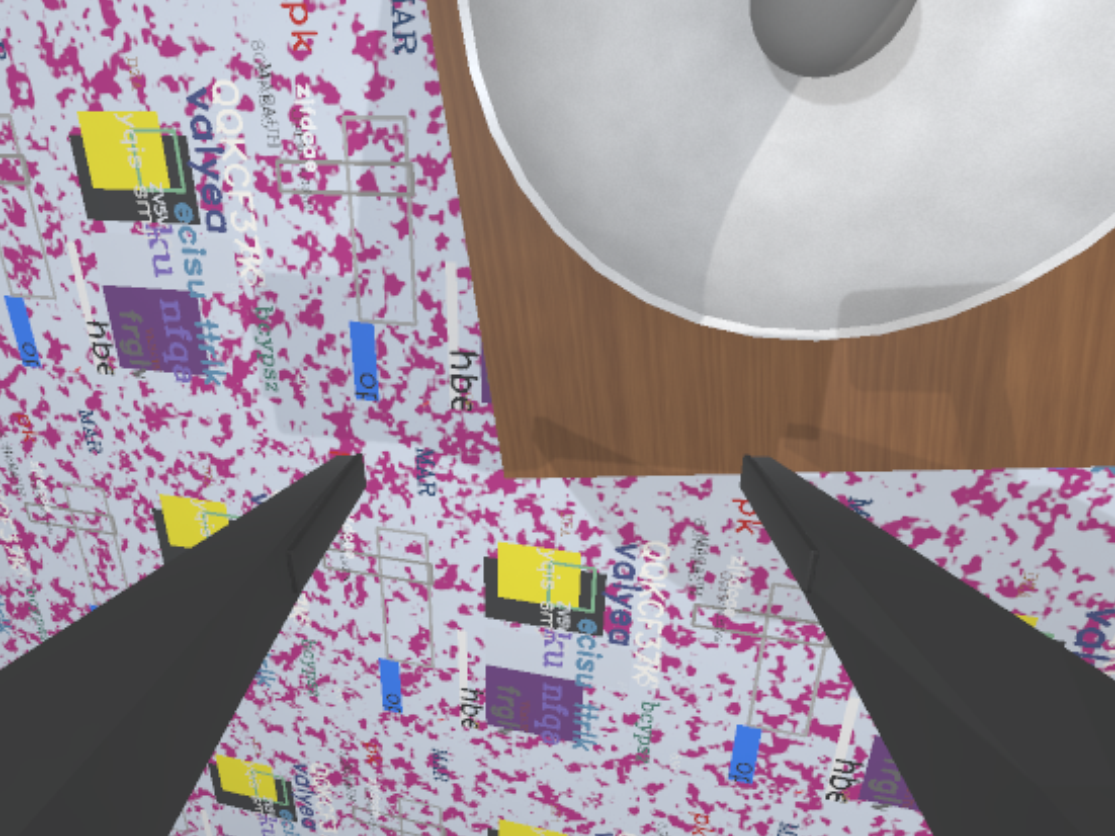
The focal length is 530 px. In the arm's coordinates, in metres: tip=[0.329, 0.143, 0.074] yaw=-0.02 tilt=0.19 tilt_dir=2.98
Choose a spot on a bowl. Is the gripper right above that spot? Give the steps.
Bowl: pixel (869, 160)
Where the gripper would land: (590, 376)
Error right in the image ≈ 0.091 m
Error up in the image ≈ 0.083 m
Image right, in the arm's axes = (cos(yaw), sin(yaw)) = (cos(-0.02), sin(-0.02)) = (1.000, -0.020)
Image up, in the arm's axes = (-sin(yaw), cos(yaw)) = (0.020, 1.000)
Move = error right · image right + error up · image up = 0.091 · (1.000, -0.020) + 0.083 · (0.020, 1.000) = (0.093, 0.081) m
New position = tip + move = (0.329, 0.143) + (0.093, 0.081) = (0.422, 0.224) m
Length of the move = √(0.093² + 0.081²) = 0.123 m
Lined up (within 0.02 m)? 0.123 ≥ 0.02, so no
